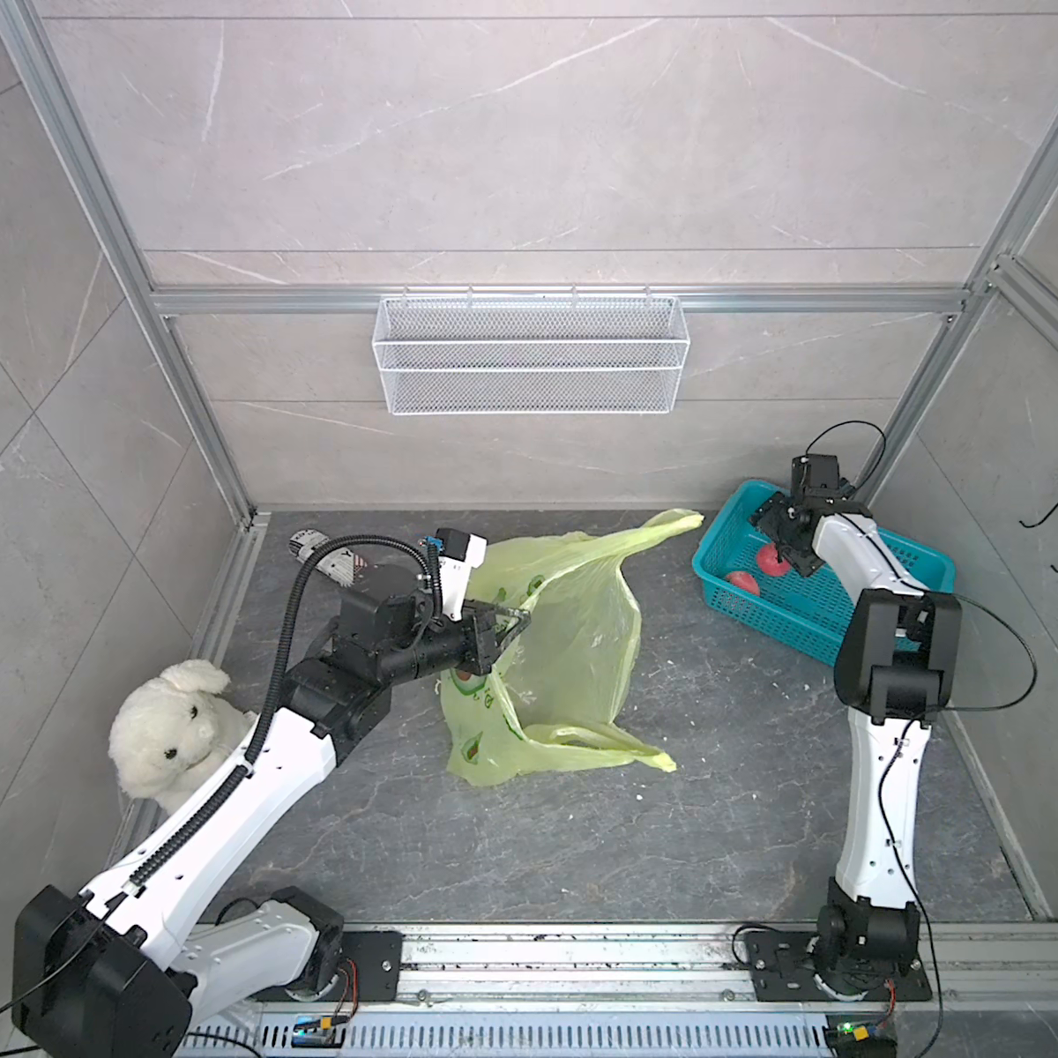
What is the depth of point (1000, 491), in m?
0.928
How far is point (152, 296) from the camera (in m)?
0.918
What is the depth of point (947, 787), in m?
0.897
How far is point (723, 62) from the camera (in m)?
0.729
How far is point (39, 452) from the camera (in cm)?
74.9
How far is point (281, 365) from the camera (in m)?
1.031
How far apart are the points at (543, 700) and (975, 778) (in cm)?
65.4
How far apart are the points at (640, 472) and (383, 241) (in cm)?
59.4
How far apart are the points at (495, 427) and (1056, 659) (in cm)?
87.0
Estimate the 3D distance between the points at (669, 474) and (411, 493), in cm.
49.7
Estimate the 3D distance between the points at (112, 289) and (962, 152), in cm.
112.5
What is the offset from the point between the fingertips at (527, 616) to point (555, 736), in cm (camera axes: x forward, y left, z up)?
0.6, -3.1, -13.7
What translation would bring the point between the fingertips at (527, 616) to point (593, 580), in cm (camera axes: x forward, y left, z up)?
12.7, -9.0, 3.7
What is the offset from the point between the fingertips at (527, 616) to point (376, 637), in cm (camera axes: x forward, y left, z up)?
-16.1, 13.5, -0.5
